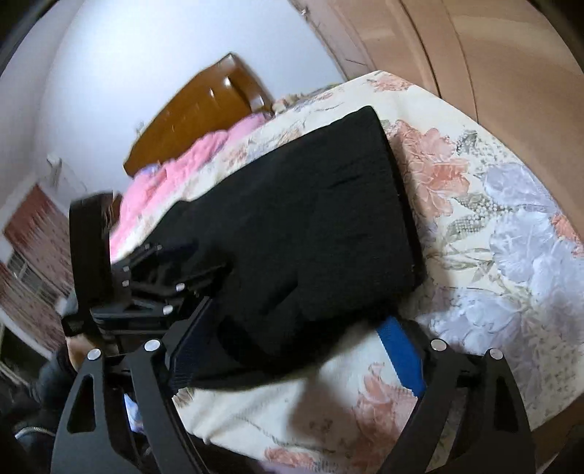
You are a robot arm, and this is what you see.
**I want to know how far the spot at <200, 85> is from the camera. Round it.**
1.38 metres.

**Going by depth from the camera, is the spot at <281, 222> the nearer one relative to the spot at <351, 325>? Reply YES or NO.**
NO.

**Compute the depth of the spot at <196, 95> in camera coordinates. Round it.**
1.43 metres.

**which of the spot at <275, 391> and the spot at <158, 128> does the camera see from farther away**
The spot at <158, 128>.

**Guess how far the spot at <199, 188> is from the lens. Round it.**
0.46 metres.

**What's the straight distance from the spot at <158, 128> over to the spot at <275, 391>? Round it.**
2.30 metres.

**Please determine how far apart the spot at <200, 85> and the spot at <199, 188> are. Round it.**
1.56 metres.

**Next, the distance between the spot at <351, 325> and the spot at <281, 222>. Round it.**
0.09 metres.

